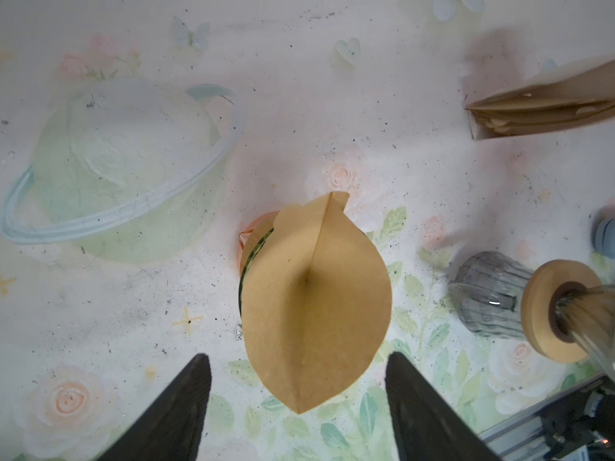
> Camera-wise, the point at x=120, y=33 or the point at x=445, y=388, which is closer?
point at x=120, y=33
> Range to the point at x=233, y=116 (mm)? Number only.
306
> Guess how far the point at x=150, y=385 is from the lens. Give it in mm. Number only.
292
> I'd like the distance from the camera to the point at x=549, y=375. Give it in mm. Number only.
416
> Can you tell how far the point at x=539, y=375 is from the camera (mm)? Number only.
412
